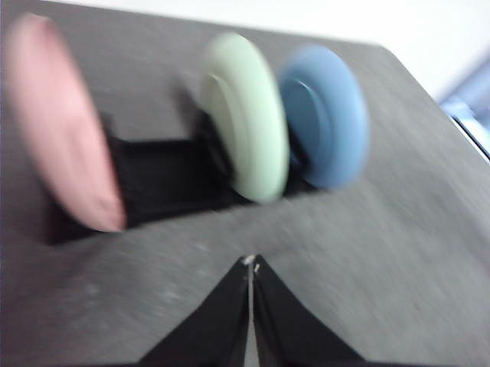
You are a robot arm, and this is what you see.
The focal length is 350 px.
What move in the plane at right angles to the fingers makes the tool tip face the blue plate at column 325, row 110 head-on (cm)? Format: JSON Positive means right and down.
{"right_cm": 8.5, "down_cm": -1.1}
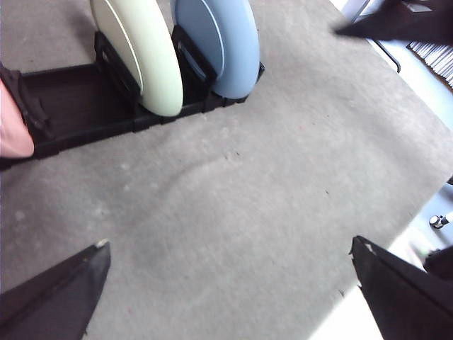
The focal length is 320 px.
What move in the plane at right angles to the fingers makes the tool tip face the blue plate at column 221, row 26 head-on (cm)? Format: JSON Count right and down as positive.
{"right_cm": -1.4, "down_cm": -9.7}
